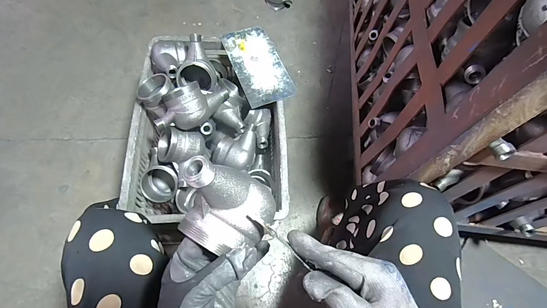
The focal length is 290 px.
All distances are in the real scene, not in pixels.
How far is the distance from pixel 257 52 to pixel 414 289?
65.0 cm

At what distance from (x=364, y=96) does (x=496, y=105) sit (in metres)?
0.552

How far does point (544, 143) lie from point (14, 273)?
1.285 metres

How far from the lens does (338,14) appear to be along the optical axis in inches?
54.67

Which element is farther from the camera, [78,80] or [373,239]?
[78,80]

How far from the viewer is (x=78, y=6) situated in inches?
56.13

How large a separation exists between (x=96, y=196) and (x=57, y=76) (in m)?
0.606

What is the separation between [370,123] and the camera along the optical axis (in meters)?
0.700

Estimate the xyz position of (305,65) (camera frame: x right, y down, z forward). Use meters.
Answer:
(0.135, -0.368, 1.189)

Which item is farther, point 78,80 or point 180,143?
point 78,80

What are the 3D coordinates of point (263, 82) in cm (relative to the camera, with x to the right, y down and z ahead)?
(-2.7, -18.3, 73.2)

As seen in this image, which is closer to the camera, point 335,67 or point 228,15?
point 335,67

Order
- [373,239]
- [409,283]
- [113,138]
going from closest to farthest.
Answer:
1. [409,283]
2. [373,239]
3. [113,138]

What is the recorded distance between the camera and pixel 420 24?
0.568 m

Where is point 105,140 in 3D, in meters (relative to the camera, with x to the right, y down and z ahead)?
(-0.604, -0.047, 1.025)

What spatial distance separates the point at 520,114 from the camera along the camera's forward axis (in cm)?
34.4

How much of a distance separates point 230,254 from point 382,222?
10.52 inches

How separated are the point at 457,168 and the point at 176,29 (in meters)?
1.209

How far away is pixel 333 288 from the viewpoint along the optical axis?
0.833ft

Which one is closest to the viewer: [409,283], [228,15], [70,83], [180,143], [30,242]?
[409,283]

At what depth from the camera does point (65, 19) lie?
130.7 cm

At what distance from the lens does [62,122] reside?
42.09 inches

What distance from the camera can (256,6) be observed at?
135.9 centimetres
